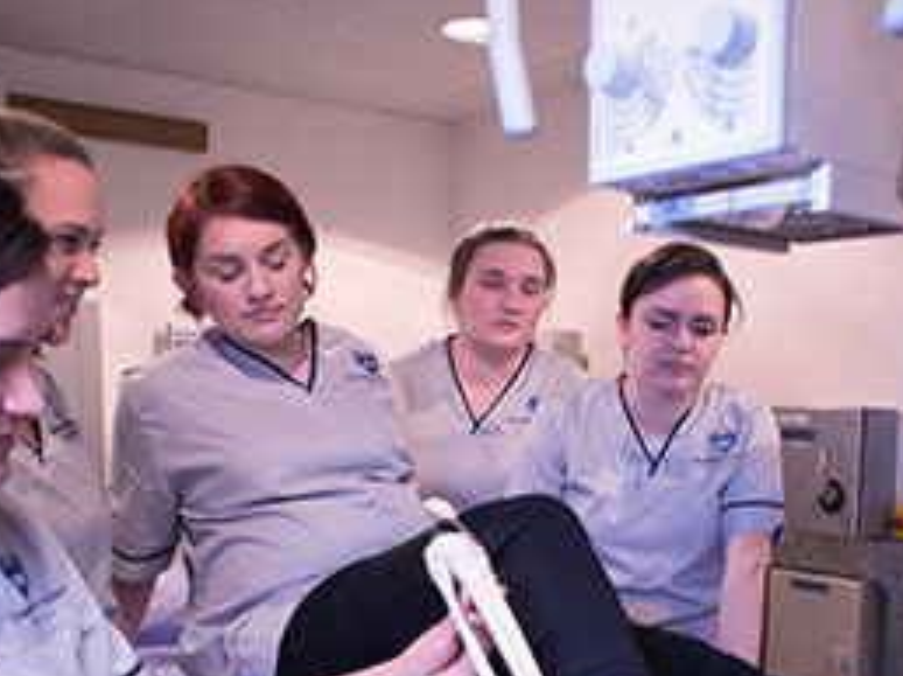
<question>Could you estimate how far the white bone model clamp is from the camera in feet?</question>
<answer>3.5 ft.</answer>
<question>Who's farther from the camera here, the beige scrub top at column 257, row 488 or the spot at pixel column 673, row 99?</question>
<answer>The beige scrub top at column 257, row 488.</answer>
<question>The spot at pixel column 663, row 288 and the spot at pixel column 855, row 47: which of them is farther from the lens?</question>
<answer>The spot at pixel column 663, row 288.</answer>
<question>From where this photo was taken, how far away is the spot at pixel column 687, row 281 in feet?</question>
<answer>6.2 ft.</answer>
